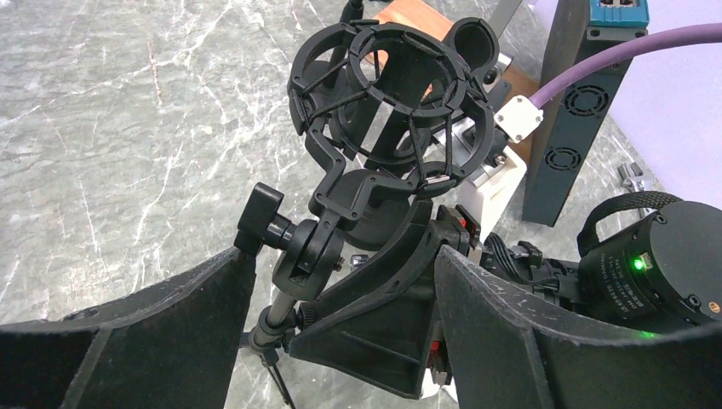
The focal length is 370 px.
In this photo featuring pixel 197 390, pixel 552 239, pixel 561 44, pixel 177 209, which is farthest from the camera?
pixel 552 239

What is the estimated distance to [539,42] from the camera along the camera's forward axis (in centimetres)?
80.4

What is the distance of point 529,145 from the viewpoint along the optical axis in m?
0.611

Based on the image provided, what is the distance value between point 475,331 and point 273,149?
1.347 feet

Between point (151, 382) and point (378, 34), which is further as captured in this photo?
point (378, 34)

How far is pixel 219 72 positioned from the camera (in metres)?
0.498

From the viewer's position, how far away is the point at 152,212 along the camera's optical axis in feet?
1.275

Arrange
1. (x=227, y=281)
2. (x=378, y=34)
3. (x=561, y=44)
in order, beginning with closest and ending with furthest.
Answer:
1. (x=227, y=281)
2. (x=378, y=34)
3. (x=561, y=44)

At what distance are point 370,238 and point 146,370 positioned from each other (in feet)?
1.214

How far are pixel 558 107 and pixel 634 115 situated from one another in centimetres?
52.5

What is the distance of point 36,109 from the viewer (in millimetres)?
399

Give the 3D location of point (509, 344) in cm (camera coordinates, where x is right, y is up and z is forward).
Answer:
(3.2, -2.9, 7.7)

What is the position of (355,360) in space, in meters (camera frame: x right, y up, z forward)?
(-0.003, -0.090, 0.215)

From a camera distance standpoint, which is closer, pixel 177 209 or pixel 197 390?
pixel 197 390

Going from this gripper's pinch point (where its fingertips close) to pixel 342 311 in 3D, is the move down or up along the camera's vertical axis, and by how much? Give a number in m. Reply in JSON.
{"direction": "down", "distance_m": 0.043}

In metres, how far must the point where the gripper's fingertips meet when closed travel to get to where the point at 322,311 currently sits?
0.122

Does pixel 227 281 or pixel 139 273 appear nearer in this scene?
pixel 227 281

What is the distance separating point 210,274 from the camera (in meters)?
0.104

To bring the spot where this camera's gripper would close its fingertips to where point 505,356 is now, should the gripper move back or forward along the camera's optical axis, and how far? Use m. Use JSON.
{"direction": "back", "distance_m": 0.070}

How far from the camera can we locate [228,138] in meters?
0.457

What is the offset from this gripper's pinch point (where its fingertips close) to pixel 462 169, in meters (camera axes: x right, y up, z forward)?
(0.051, 0.033, 0.011)

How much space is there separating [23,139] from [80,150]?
0.053m

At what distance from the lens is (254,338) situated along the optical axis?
304mm

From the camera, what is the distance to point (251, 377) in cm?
34.9

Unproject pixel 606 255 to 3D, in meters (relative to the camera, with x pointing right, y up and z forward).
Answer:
(0.126, -0.025, 0.186)

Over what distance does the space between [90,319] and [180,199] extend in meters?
0.366

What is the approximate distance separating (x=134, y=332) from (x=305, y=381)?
1.080ft
